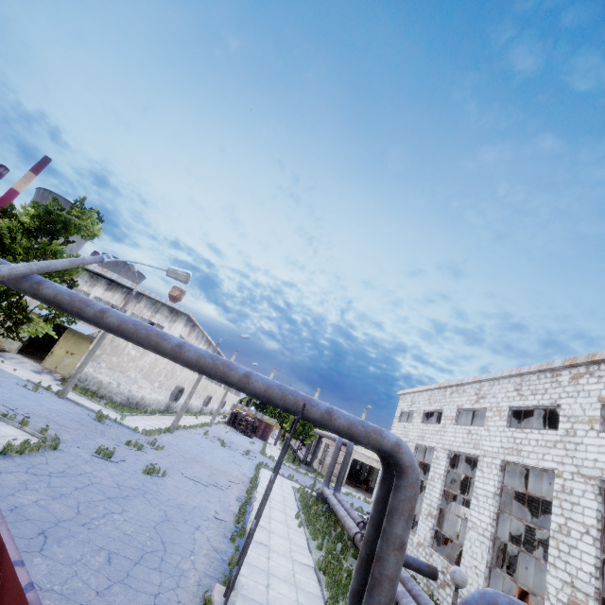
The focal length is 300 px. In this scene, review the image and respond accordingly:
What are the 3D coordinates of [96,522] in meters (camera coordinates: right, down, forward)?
(-5.97, 6.38, 8.78)

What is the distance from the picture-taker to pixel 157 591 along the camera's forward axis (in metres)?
7.17

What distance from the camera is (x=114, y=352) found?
28297mm

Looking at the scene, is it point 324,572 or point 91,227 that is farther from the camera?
point 91,227

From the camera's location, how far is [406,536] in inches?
263

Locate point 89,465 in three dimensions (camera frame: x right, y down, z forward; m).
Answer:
(-8.68, 6.64, 12.32)

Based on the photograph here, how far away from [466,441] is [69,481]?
18.5 m

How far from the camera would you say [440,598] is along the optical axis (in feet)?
46.4

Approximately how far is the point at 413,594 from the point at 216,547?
7.23 m

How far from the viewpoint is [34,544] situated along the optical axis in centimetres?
689

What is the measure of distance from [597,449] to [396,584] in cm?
896

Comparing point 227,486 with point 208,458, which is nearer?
point 227,486

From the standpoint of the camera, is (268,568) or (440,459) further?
(440,459)

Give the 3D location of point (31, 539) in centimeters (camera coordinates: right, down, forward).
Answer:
(-629, 550, 702)

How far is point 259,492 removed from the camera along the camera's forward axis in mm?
19891

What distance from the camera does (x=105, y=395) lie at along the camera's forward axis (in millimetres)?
26938

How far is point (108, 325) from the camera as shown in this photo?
769 centimetres

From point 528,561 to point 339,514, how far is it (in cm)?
1978

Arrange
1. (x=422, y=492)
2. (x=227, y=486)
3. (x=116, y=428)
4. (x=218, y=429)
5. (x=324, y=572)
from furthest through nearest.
(x=218, y=429), (x=422, y=492), (x=116, y=428), (x=227, y=486), (x=324, y=572)

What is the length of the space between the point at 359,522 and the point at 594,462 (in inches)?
493

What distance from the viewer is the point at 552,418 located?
19.7 metres

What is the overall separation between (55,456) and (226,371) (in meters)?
9.83

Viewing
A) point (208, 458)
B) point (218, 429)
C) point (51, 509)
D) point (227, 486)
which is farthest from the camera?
point (218, 429)
